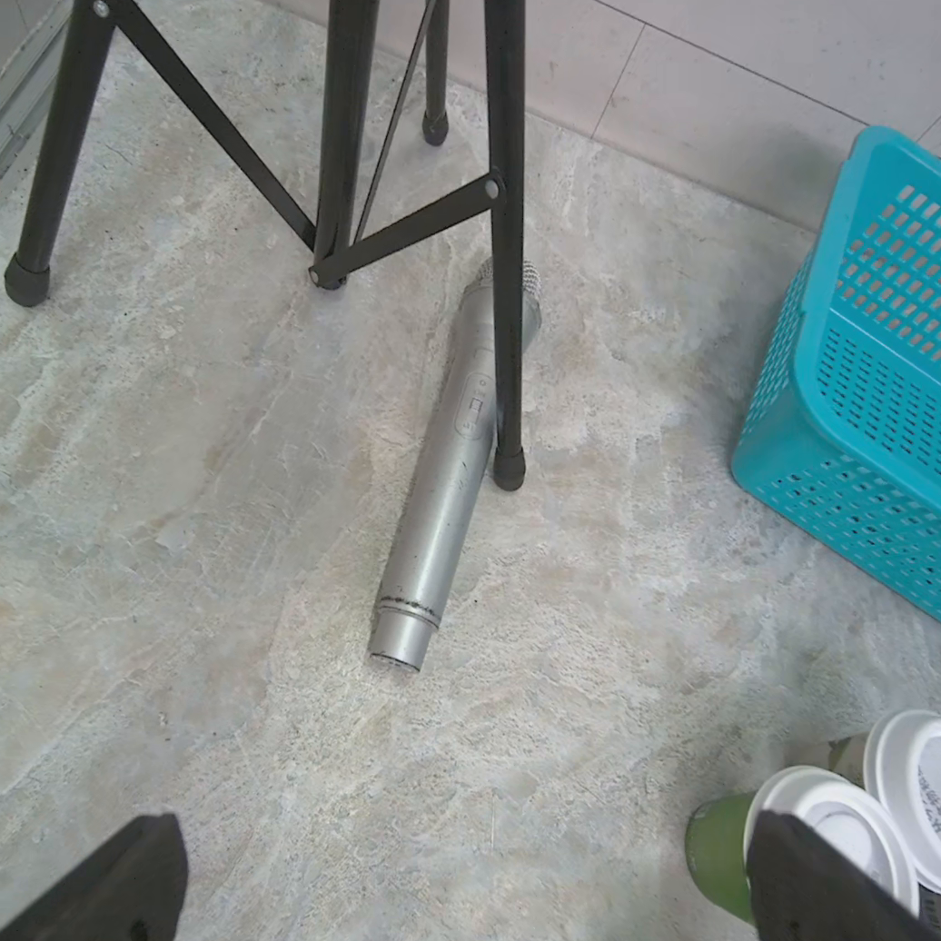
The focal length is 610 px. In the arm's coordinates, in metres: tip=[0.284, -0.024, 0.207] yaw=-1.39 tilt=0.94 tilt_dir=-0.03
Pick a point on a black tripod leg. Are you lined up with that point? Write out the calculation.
Black tripod leg: at (96, 40)
Going straight down, the gripper lands at: (346, 803)
Error right in the picture ~ -0.121 m
Error up in the picture ~ 0.234 m
Picture right, in the arm's axes = (cos(yaw), sin(yaw)) = (cos(-1.39), sin(-1.39)) = (0.180, -0.984)
Picture up, in the arm's axes = (-sin(yaw), cos(yaw)) = (0.984, 0.180)
Move = error right * picture right + error up * picture up = -0.121 * (0.180, -0.984) + 0.234 * (0.984, 0.180) = (0.208, 0.161) m
New position = tip + move = (0.284, -0.024) + (0.208, 0.161) = (0.492, 0.137) m
Distance to move = sqrt(0.208**2 + 0.161**2) = 0.263 m
Lined up (within 0.02 m)? 0.263 >= 0.02, so no
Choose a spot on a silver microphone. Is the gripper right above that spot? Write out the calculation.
Silver microphone: at (460, 430)
Going straight down, the gripper lands at: (346, 803)
Error right in the picture ~ 0.040 m
Error up in the picture ~ 0.161 m
Picture right, in the arm's axes = (cos(yaw), sin(yaw)) = (cos(-1.39), sin(-1.39)) = (0.180, -0.984)
Picture up, in the arm's axes = (-sin(yaw), cos(yaw)) = (0.984, 0.180)
Move = error right * picture right + error up * picture up = 0.040 * (0.180, -0.984) + 0.161 * (0.984, 0.180) = (0.166, -0.010) m
New position = tip + move = (0.284, -0.024) + (0.166, -0.010) = (0.450, -0.034) m
Distance to move = sqrt(0.166**2 + (-0.010)**2) = 0.166 m
Lined up (within 0.02 m)? 0.166 >= 0.02, so no
